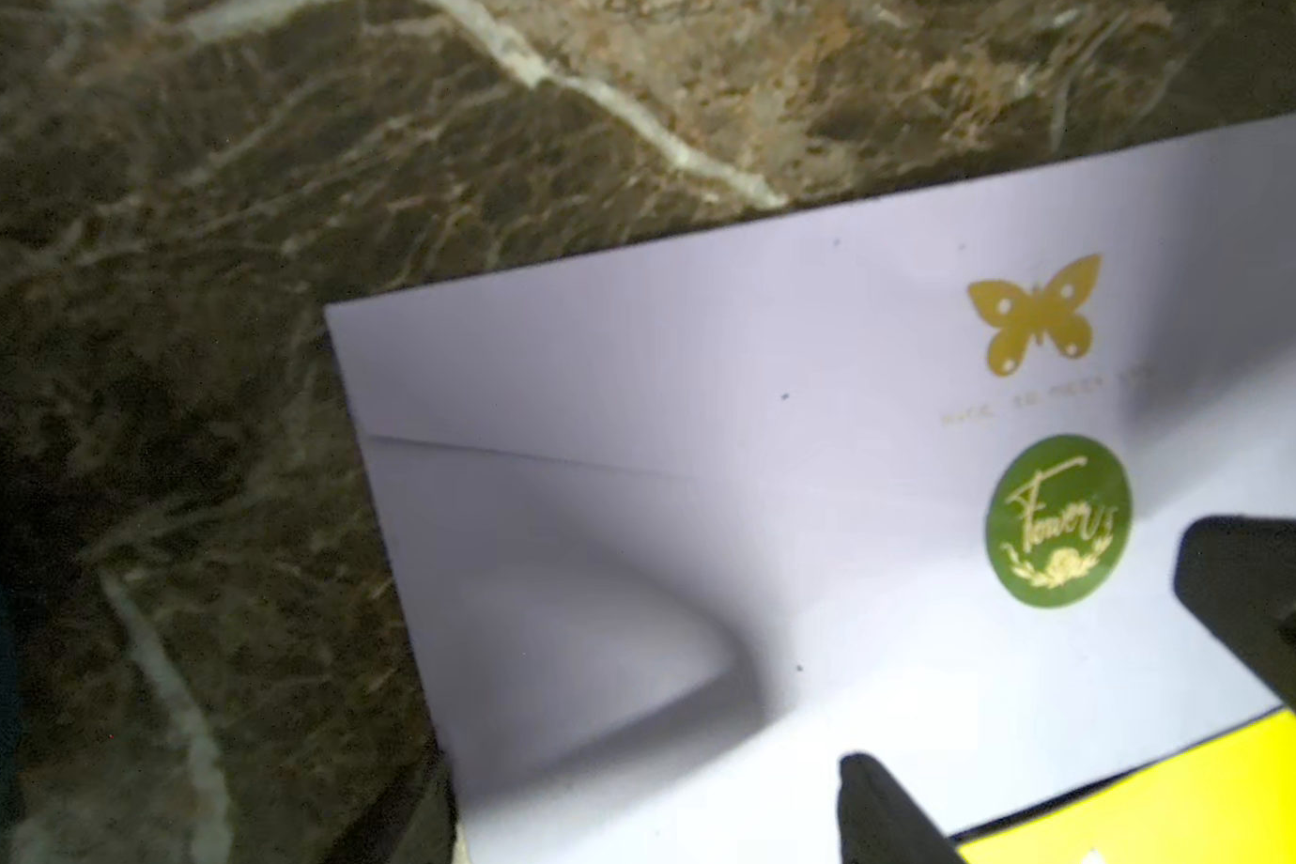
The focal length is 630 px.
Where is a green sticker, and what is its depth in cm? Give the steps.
Pixel: (1057, 523)
Endpoints: (1036, 606), (1081, 436)
Apparent span = √((1081 − 1036)² + (606 − 436)²) = 176 px
True span ≈ 3.1 cm
Distance from the camera = focal length × true span ÷ apparent span = 630 × 3.1 ÷ 176 = 11.1 cm
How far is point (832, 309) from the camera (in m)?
0.101
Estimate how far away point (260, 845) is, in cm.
9.1
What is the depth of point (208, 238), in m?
0.080
